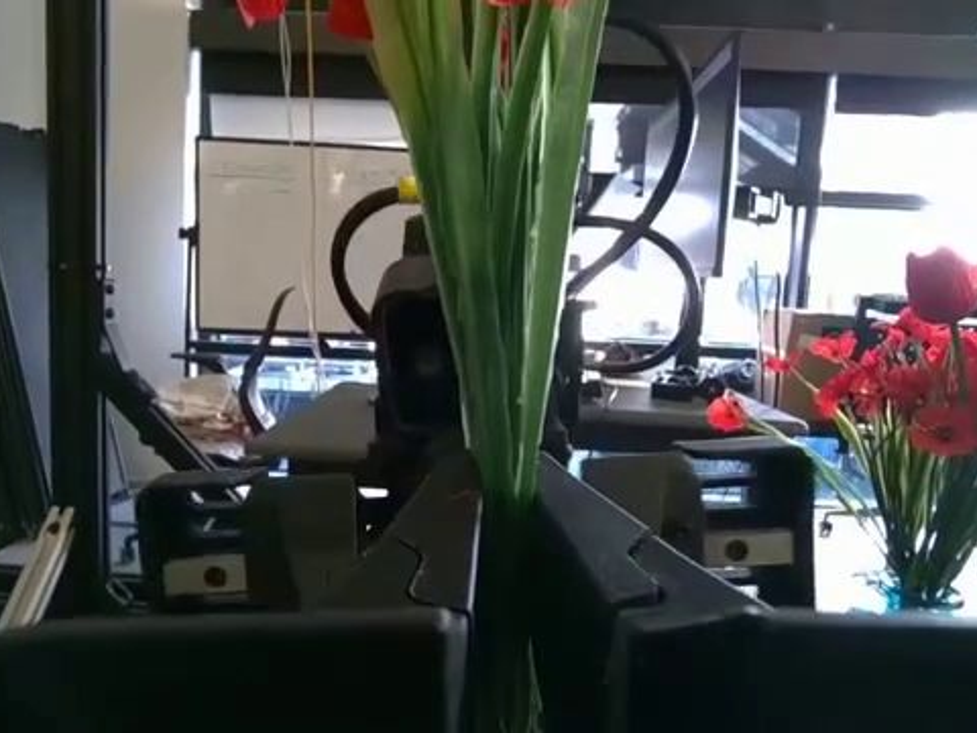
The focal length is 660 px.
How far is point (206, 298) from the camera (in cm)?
306.0
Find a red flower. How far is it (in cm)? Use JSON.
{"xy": [945, 430], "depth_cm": 36.4}
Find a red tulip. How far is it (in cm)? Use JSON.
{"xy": [941, 284], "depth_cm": 36.2}
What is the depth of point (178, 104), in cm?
299.3
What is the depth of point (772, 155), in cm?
336.5
